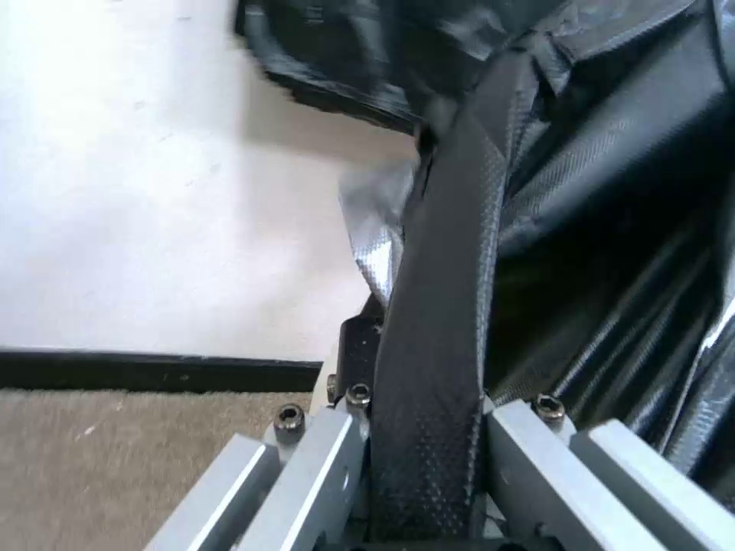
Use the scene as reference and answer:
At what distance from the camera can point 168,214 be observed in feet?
1.442

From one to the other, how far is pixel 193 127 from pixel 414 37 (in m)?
0.242

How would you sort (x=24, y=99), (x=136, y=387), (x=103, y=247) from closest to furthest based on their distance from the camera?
1. (x=24, y=99)
2. (x=103, y=247)
3. (x=136, y=387)

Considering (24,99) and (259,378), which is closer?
(24,99)

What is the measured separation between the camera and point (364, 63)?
332 millimetres

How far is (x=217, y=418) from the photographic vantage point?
572 millimetres

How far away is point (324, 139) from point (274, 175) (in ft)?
0.226

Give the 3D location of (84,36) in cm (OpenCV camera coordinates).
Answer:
(-25.6, -16.6, 33.5)

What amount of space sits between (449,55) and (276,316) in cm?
36.5

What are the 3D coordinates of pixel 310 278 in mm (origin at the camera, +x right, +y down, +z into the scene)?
(-83, -2, 550)

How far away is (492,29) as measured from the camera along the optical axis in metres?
0.346

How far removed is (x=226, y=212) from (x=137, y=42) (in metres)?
0.160

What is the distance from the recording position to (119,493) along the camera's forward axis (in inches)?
18.23

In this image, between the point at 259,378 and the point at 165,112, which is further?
the point at 259,378

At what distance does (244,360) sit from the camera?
23.31 inches

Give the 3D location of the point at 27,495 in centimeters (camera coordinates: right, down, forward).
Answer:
(-39.2, 18.7, 42.9)

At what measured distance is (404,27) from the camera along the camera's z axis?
13.08 inches

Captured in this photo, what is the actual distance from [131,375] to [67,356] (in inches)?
3.03

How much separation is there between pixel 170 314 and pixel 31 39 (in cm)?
26.9

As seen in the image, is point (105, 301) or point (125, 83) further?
point (105, 301)

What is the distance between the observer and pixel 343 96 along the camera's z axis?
13.24 inches

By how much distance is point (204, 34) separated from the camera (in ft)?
1.183

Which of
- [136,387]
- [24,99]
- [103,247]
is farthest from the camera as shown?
[136,387]
